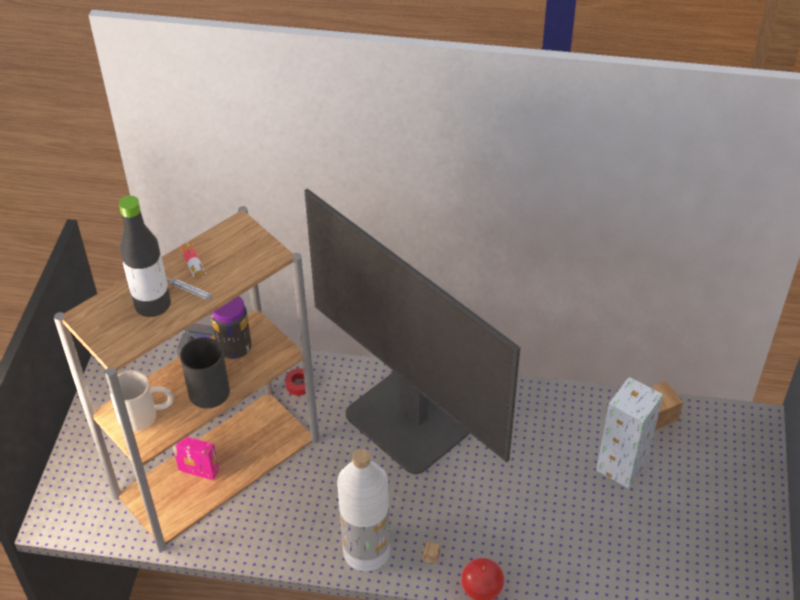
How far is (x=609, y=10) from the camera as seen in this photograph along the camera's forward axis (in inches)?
188.11

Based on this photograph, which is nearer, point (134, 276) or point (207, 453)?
point (134, 276)

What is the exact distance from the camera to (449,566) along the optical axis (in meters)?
2.371

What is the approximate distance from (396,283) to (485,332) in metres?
0.223

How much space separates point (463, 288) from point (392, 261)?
72.5cm

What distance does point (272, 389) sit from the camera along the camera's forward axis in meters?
2.626

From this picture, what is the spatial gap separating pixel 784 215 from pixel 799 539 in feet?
2.271

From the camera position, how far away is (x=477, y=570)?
2285 millimetres

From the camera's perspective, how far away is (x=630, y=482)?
2.473m

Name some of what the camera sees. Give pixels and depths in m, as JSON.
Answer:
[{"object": "battery", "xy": [192, 260], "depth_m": 2.129}, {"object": "screwdriver", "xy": [190, 288], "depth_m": 2.100}]

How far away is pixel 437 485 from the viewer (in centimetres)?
249.0

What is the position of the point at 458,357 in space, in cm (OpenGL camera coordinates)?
(10.4, -10.2, -227.2)

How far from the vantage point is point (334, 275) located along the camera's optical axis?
8.084 ft

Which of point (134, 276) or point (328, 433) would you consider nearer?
point (134, 276)

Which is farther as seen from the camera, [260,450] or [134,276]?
[260,450]

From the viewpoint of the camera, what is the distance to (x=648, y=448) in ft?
8.114

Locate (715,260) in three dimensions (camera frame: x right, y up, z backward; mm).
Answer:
(686, 86, -2771)

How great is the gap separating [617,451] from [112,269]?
202.0cm
